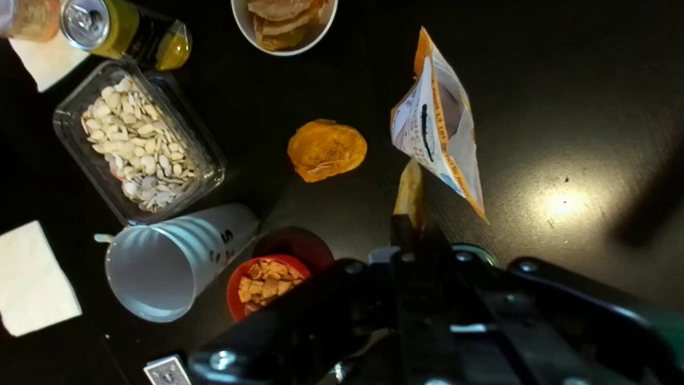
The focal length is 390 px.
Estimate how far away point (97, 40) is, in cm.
37.8
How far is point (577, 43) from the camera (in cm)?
40.2
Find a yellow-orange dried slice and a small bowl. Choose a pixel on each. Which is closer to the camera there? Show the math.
Yellow-orange dried slice: at (326, 148), depth: about 48.5 cm
Small bowl: at (243, 15), depth: about 41.8 cm
Comparison: 41.8 < 48.5
Closer to the camera: small bowl
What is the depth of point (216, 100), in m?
0.51
